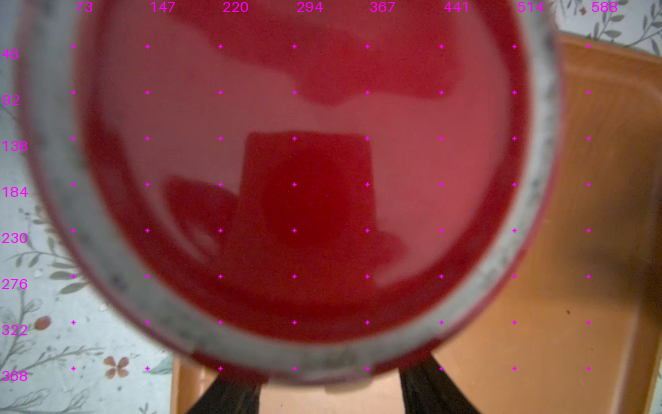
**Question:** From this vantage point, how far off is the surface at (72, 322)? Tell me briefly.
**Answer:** 11.2 centimeters, roughly.

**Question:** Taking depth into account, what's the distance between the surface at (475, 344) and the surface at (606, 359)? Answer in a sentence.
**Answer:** It comes to 9.2 centimeters.

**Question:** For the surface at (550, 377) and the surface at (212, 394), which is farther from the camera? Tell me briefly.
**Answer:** the surface at (550, 377)

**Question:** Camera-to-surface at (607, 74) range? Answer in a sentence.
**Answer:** The depth is 12.9 centimeters.

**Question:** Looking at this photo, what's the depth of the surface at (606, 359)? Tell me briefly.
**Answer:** Looks like 14.6 centimeters.

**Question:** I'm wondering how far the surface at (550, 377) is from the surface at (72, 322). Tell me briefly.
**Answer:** Somewhere around 26.6 centimeters.

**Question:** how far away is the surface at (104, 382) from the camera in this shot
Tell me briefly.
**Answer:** Roughly 11.6 centimeters from the viewpoint.

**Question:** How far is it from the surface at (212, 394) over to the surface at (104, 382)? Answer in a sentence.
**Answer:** The distance is about 10.4 centimeters.

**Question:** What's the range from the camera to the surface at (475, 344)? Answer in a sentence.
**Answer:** Its depth is about 13.4 centimeters.

